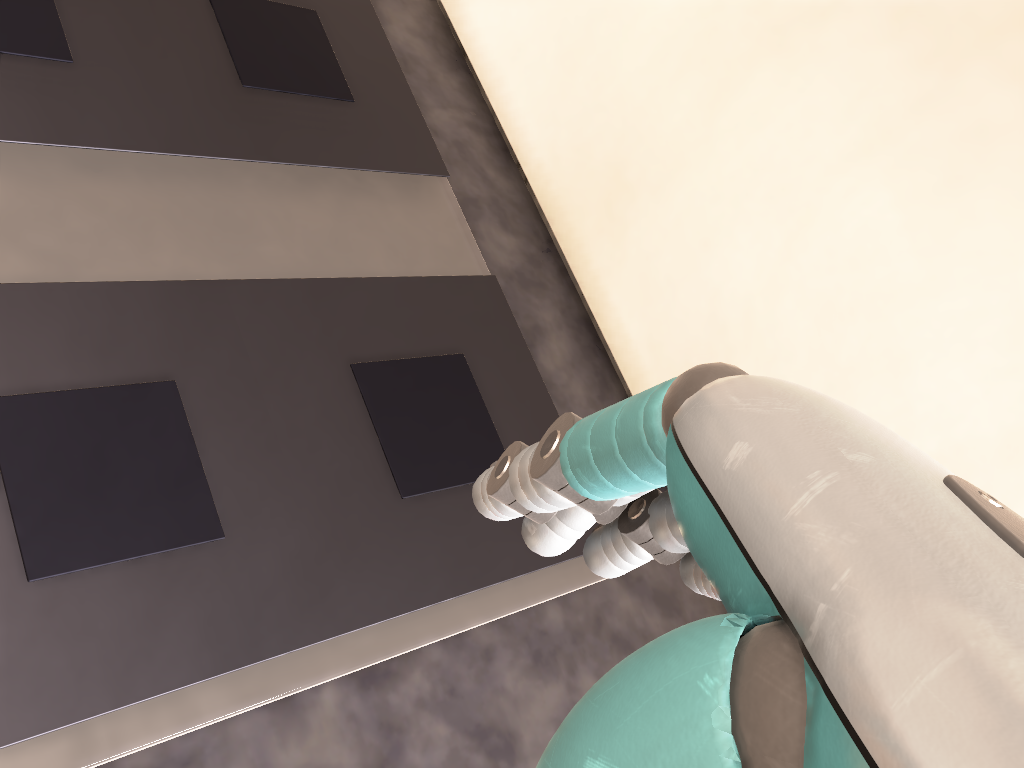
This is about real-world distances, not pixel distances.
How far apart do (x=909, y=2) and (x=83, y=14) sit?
55.4 cm

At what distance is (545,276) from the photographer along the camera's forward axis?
2.662 ft

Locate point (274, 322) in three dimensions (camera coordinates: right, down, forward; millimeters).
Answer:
(-155, -40, 591)

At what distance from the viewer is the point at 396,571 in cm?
55.3

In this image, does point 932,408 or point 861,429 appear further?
point 932,408

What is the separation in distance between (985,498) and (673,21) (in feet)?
2.244

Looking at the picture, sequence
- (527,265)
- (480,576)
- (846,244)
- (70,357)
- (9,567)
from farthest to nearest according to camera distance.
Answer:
(527,265)
(846,244)
(480,576)
(70,357)
(9,567)

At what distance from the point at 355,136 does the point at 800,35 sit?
345mm

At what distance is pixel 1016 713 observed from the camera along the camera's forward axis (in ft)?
0.240

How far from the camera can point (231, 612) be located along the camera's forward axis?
0.482 metres

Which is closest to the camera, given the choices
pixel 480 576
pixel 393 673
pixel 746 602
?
pixel 746 602

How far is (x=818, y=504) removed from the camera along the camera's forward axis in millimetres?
102

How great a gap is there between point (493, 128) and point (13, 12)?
42.2 cm

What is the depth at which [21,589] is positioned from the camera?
42.9cm

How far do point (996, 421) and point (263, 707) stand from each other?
47.0 cm

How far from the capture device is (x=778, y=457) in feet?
0.365

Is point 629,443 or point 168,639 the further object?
point 168,639

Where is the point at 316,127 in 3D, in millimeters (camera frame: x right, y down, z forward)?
(-153, -200, 707)

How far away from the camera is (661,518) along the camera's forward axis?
0.209 metres

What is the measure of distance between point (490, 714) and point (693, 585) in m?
0.383

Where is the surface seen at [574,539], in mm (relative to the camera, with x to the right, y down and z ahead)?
(15, 38, 223)

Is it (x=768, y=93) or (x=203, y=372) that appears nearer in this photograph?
(x=203, y=372)

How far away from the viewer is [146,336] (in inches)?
20.96
